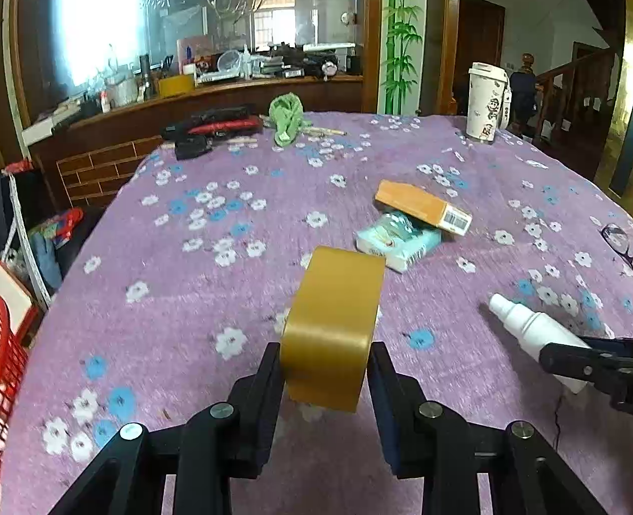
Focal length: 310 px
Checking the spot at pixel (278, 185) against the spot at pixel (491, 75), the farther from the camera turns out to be the spot at pixel (491, 75).
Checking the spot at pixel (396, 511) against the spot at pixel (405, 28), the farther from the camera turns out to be the spot at pixel (405, 28).
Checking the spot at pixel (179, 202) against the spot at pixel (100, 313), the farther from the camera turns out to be the spot at pixel (179, 202).
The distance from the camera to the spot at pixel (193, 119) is 55.2 cm.
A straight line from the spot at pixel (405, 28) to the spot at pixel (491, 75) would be 50.4 cm long.
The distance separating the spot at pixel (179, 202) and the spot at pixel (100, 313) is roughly 19.0 cm.
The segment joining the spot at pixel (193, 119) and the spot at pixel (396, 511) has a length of 66.9 cm.
